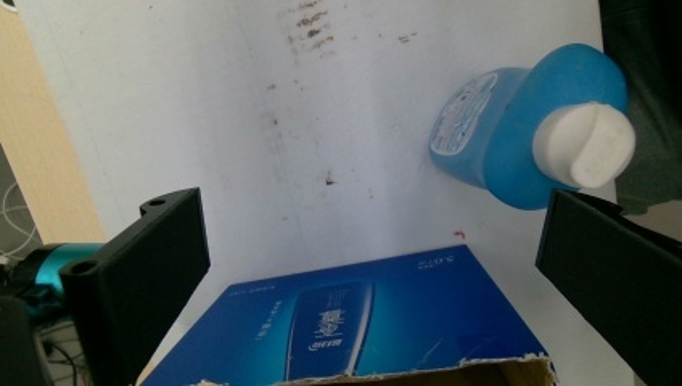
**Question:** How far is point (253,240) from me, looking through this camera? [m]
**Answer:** Approx. 0.358 m

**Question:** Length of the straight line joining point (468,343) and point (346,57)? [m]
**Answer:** Approx. 0.250 m

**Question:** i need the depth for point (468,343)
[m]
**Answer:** Approx. 0.200 m

